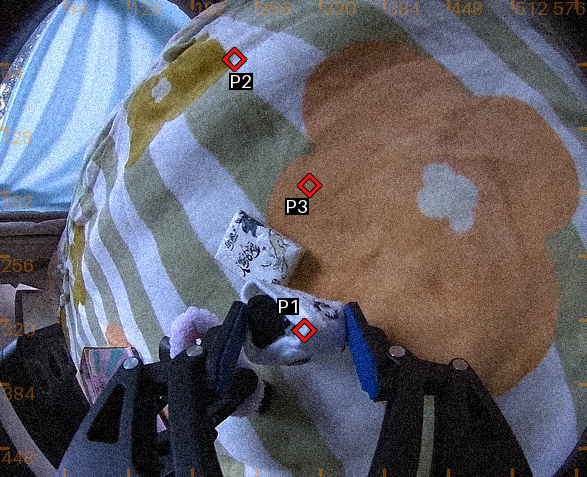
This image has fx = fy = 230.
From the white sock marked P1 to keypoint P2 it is 10.4 in.
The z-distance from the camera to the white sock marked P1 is 3.7 in.
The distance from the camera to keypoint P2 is 6.9 in.
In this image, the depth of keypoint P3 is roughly 6.3 in.
